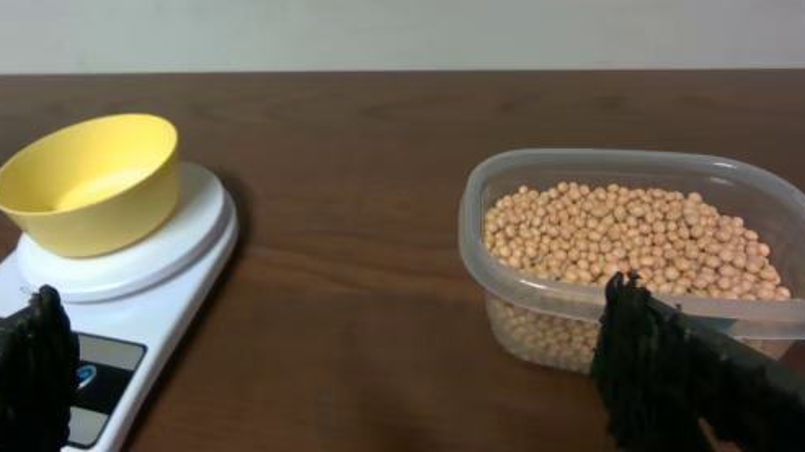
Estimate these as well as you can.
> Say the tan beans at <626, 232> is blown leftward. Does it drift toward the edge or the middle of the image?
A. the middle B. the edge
A.
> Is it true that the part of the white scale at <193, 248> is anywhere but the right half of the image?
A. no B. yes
B.
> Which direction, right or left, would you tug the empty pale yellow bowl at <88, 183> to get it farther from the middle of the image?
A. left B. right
A.
